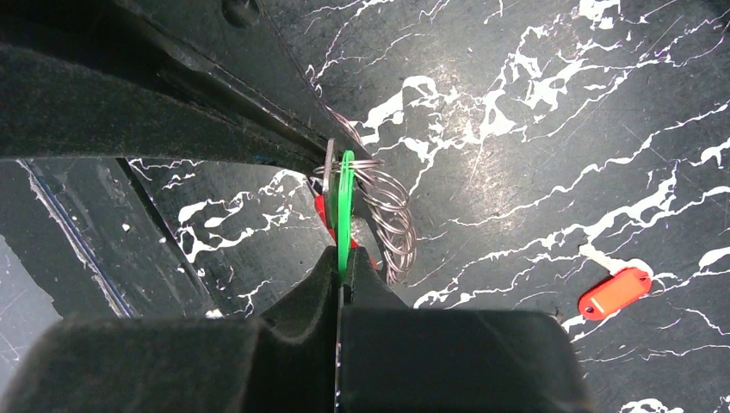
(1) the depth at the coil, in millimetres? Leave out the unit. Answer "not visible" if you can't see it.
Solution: 165
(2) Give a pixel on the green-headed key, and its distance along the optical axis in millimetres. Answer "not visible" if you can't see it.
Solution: (345, 206), 104 millimetres
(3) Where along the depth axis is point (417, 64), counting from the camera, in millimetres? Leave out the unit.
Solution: 232
